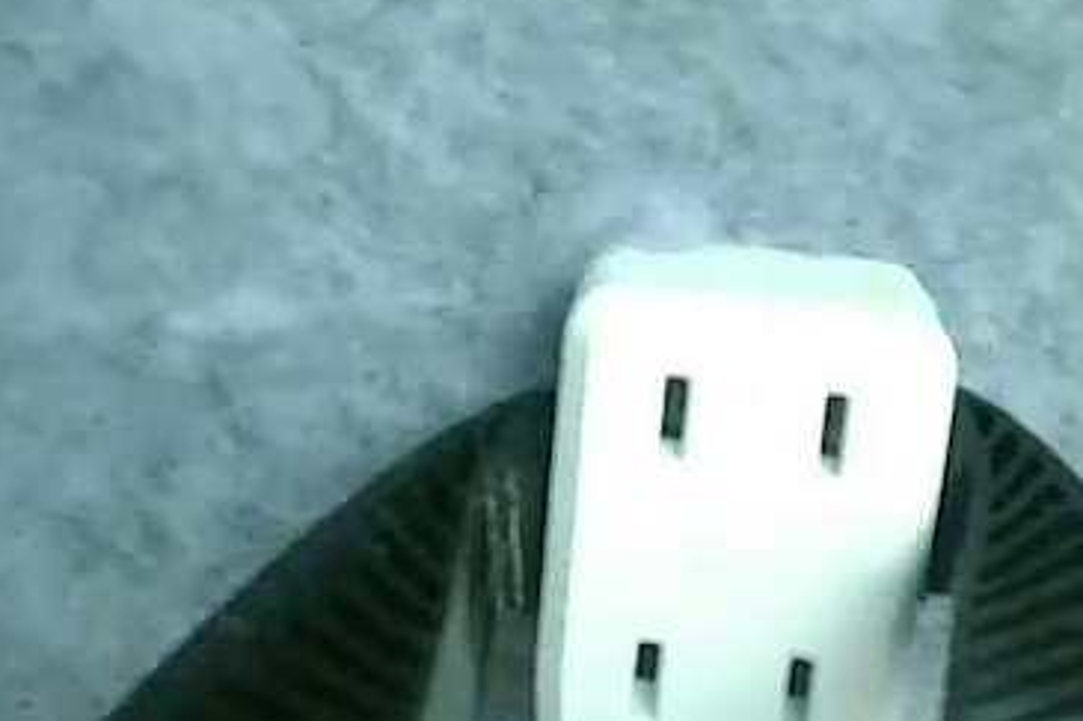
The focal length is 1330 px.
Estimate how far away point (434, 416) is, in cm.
14.0
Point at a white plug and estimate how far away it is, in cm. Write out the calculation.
Position in the image: (755, 393)
Endpoints: (548, 549), (918, 579)
Span in the image = √((918 - 548)² + (579 - 549)²) = 371 px
Real span ≈ 3.2 cm
Distance from the camera = focal length × real span / span in the image = 1330 × 3.2 / 371 = 11.5 cm
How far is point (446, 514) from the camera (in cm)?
10.6
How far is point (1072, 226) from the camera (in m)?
0.14
